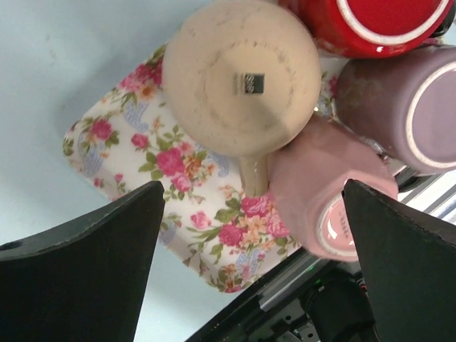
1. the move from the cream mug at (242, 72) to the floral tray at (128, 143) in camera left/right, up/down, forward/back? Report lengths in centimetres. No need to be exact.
Left: 10cm, then down: 3cm, then forward: 9cm
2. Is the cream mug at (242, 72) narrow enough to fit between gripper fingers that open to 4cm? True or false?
False
